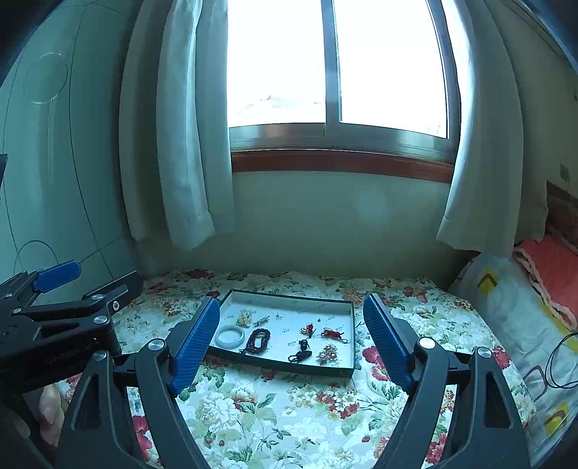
(1) How much extra distance from the camera does the black pendant at (302, 352) have compared with the point at (320, 369)?
Solution: 0.058 m
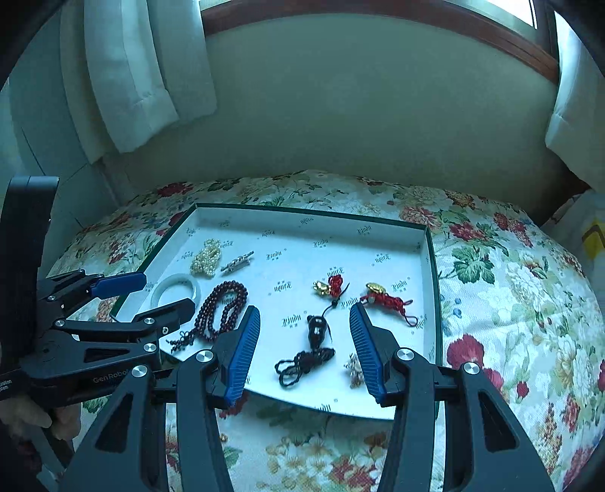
(2) How much extra distance from the camera does the point at (461, 252) have compared with the point at (343, 326)?
Solution: 0.052 m
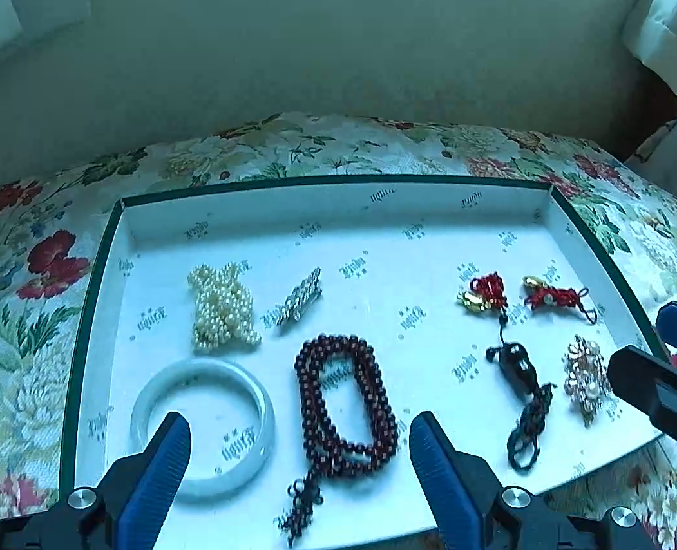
(3) How much extra distance from the camera does the point at (492, 259) have compared with the point at (286, 536)?
Solution: 0.131 m
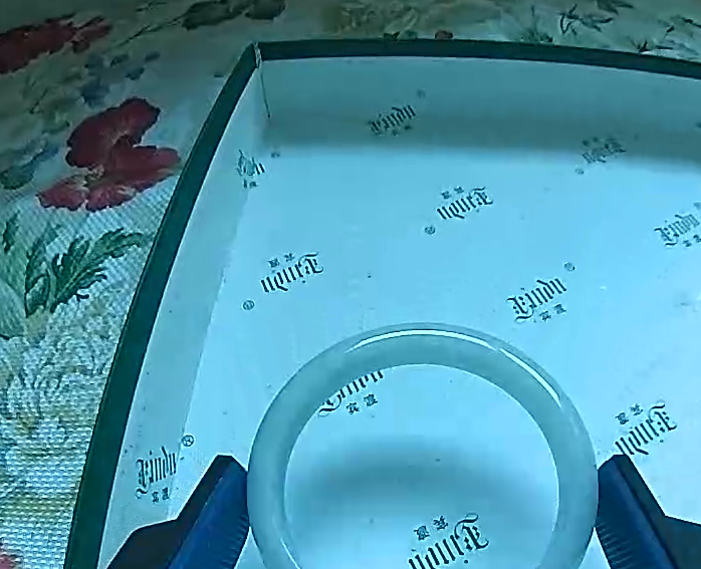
(4) How much extra distance from the camera does the point at (300, 274) have compared with the point at (514, 389)?
Solution: 0.061 m
